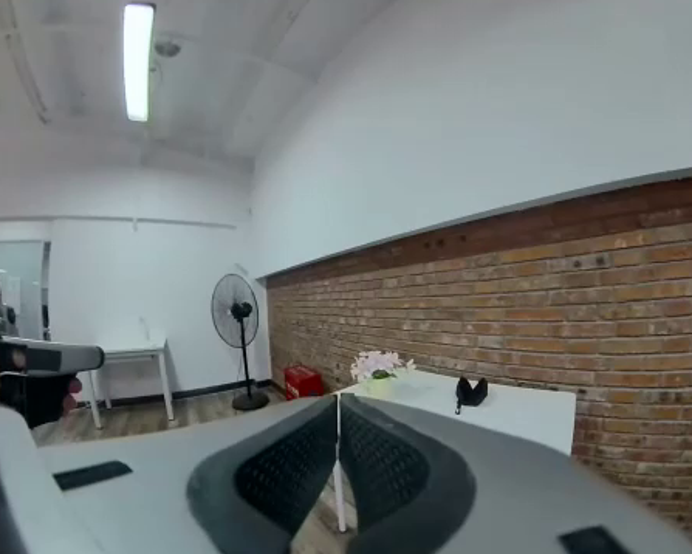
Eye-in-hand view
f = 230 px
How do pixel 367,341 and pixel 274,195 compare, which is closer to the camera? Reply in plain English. Pixel 367,341 is closer.
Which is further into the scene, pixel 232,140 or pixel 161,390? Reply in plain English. The more distant is pixel 232,140.
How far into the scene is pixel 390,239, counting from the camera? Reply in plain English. About 1.20 meters.
